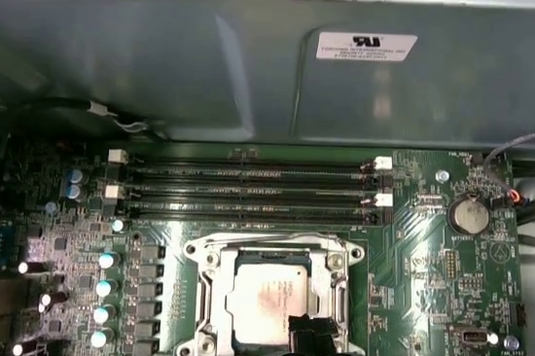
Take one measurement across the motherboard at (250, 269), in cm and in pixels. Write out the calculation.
True span ≈ 28.5 cm
Opposite edges: (22, 276), (518, 262)
Span in the image = √((518 - 22)² + (276 - 262)²) = 496 px
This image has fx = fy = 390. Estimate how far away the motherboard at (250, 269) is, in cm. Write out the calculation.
Distance = focal length × true span / span in the image = 390 × 28.5 / 496 = 22.4 cm
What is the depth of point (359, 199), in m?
0.221
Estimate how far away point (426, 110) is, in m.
0.177
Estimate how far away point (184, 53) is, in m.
0.135
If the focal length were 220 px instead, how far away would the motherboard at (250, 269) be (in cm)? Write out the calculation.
Distance = focal length × true span / span in the image = 220 × 28.5 / 496 = 12.6 cm
